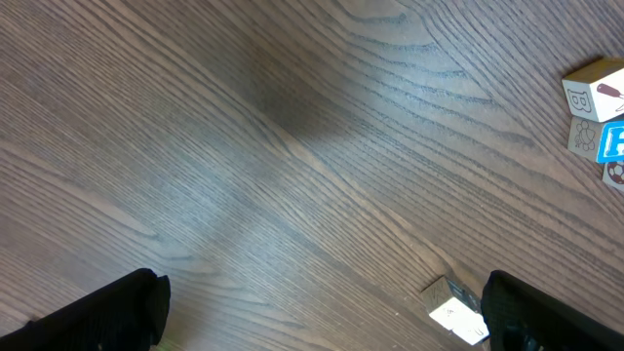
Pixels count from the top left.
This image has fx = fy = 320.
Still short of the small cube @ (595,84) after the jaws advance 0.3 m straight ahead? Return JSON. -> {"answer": false}
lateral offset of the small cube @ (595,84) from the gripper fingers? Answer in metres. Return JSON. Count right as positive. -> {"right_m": 0.185}
